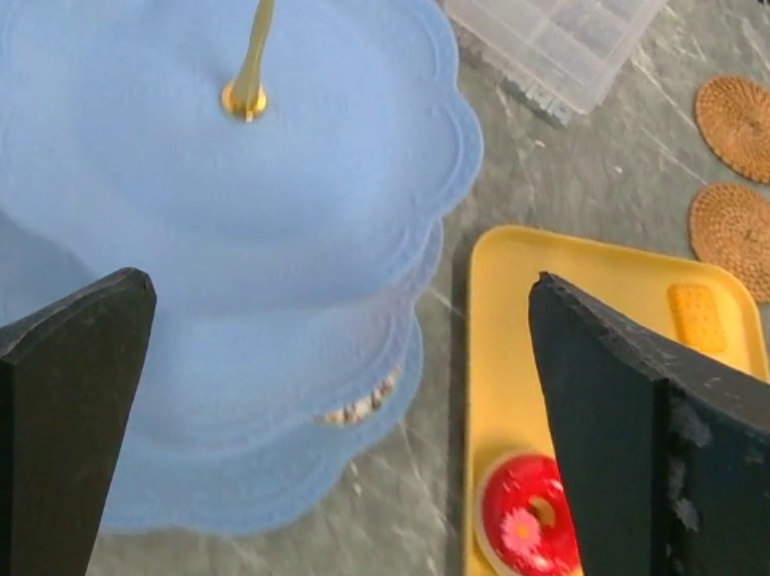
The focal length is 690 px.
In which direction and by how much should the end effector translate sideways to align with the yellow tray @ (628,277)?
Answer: 18.9 cm to the right
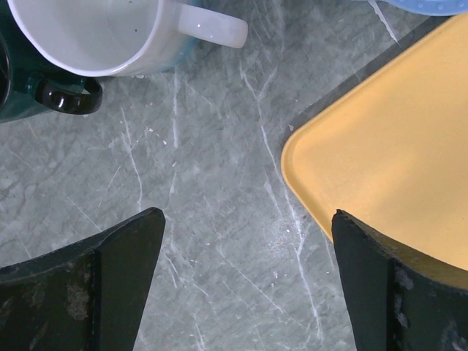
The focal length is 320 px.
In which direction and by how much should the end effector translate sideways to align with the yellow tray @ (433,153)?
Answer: 14.8 cm to the right
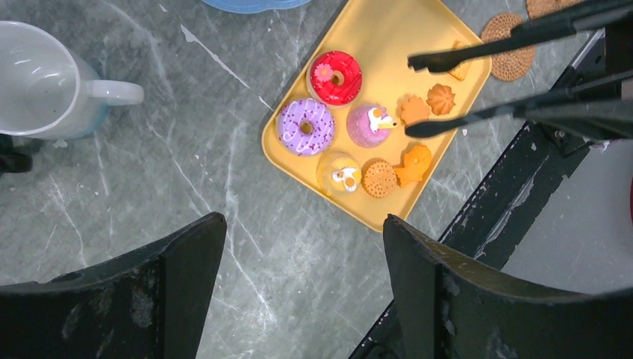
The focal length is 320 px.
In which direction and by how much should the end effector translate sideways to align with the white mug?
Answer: 26.1 cm to the left
